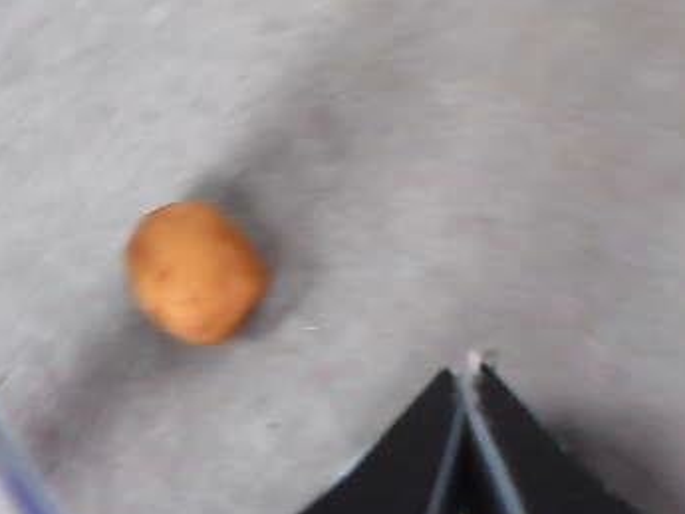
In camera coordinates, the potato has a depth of 17.2 inches.
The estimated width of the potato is 2.9 inches.
